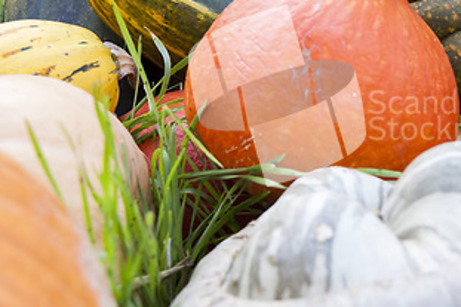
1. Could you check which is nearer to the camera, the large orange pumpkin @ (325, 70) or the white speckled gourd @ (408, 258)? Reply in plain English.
The white speckled gourd is closer.
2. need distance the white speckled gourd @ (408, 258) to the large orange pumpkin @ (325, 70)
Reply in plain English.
About 16.8 cm.
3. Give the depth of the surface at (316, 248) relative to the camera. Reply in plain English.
48.8 cm, roughly.
